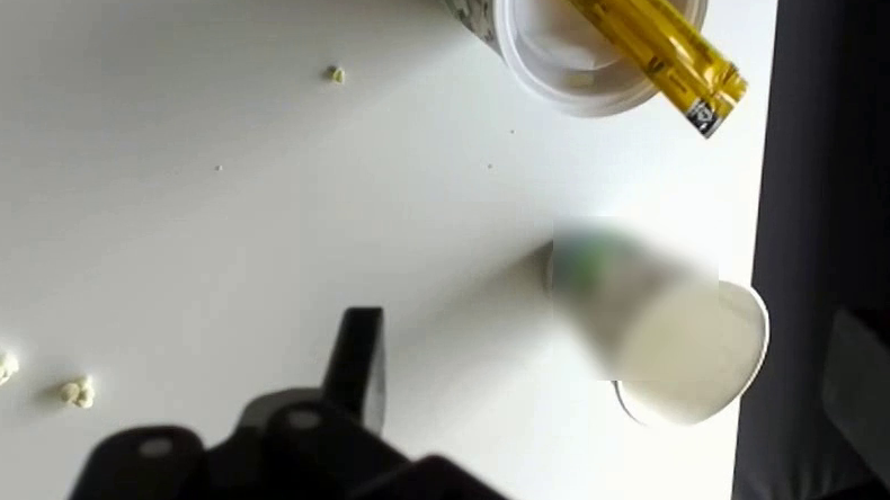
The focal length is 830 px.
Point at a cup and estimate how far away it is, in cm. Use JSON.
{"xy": [672, 323], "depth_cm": 41.1}
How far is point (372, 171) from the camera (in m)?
0.44
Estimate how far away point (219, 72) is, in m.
0.40
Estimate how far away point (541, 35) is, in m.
0.33
